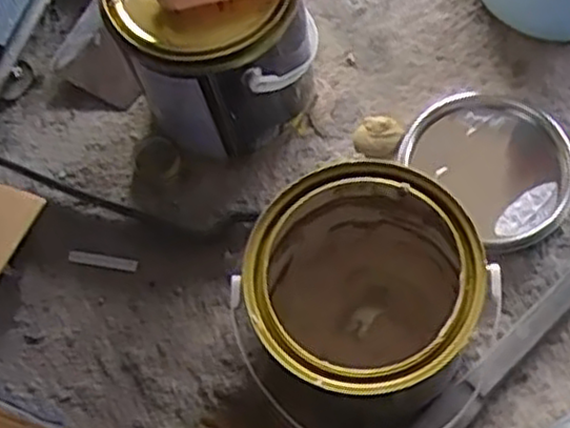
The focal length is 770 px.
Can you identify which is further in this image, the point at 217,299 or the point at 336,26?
the point at 336,26

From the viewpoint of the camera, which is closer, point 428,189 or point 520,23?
point 428,189

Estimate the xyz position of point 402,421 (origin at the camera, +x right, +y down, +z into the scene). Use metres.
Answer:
(0.091, 0.161, 0.589)

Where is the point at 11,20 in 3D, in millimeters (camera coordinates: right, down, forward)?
(-251, -178, 719)

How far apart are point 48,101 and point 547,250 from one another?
0.48 metres

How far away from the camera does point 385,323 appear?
1.989 feet

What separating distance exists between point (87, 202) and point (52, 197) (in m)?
0.04

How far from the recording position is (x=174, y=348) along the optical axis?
0.64m

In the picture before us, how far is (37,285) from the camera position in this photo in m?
0.67

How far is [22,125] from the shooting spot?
73.1 cm

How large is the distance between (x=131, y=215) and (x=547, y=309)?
36.3cm

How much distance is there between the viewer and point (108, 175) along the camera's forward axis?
71.0 centimetres

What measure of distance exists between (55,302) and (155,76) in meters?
0.22

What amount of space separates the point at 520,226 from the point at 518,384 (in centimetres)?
13.1

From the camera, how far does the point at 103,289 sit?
2.195 ft

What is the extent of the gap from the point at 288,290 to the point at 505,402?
204 millimetres

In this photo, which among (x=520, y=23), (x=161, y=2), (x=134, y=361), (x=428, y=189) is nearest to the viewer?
(x=428, y=189)

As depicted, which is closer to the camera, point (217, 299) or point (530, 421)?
point (530, 421)

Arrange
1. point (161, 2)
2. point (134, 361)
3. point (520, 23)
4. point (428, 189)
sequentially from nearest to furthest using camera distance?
point (428, 189)
point (161, 2)
point (134, 361)
point (520, 23)

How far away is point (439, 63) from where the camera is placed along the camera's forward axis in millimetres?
716

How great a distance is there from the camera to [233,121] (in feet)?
2.07

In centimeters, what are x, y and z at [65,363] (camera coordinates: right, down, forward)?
(-18.2, 12.4, 64.5)

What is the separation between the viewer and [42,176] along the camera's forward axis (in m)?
0.70
